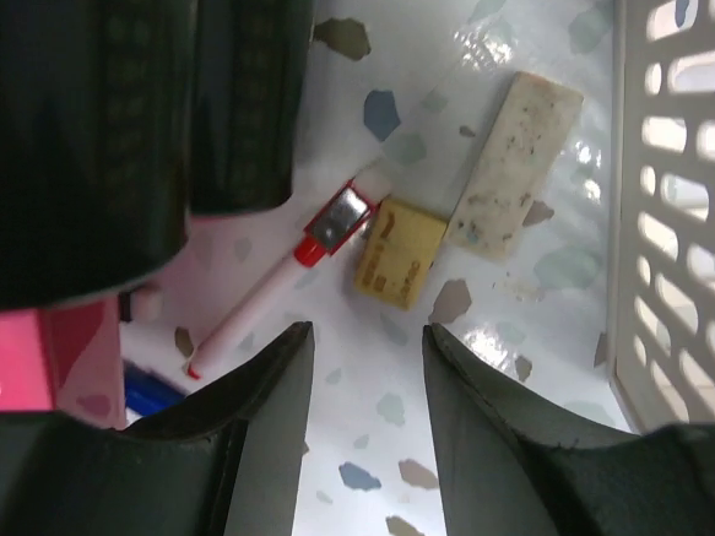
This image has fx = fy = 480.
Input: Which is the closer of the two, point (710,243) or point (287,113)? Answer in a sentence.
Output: That's point (710,243).
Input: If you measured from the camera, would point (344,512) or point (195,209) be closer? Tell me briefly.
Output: Point (195,209), I think.
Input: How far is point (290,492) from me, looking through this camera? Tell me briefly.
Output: 11.1 centimeters or so.
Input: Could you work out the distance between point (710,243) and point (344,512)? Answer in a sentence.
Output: I get 18.0 centimeters.
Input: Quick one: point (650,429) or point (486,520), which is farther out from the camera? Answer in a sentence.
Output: Point (650,429) is further.
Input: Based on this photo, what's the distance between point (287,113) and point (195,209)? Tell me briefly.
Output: roughly 3.4 centimeters
